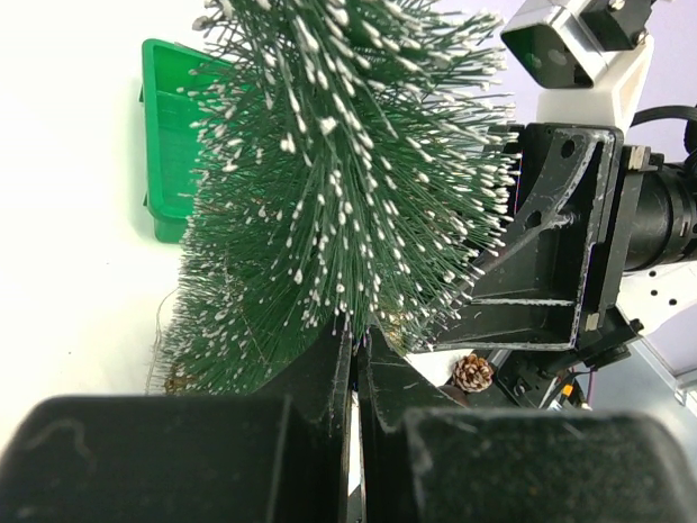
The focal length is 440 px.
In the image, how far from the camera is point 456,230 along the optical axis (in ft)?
0.442

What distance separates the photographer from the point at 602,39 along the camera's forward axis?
190mm

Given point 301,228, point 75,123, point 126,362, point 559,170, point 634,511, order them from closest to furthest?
point 634,511 → point 301,228 → point 559,170 → point 126,362 → point 75,123

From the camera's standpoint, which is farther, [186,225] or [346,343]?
[186,225]

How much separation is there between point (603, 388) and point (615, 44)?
0.625 m

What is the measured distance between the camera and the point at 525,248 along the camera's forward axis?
19.9 cm

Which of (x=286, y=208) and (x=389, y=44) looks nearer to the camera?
(x=389, y=44)

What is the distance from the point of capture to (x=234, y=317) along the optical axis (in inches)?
6.51

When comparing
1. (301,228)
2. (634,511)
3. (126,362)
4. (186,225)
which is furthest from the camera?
(186,225)

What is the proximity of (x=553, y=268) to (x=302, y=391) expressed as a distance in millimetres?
167

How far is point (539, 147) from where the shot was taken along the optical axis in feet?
0.724

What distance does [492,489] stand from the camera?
0.096 feet

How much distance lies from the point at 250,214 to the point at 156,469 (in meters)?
0.125

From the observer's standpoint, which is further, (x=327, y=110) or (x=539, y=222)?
(x=539, y=222)

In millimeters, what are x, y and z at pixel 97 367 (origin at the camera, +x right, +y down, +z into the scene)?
(-196, 83, 340)

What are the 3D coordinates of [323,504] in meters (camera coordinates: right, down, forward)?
(-0.004, 0.035, 0.062)

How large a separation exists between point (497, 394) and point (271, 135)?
50.1 centimetres

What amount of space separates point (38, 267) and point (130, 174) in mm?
133

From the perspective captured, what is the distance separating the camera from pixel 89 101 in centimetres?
46.9

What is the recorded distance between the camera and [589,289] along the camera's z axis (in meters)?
0.207

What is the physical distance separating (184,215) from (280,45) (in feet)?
0.987

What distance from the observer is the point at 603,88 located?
0.197 m

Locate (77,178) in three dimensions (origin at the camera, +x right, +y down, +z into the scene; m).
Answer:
(-0.258, -0.079, 0.415)
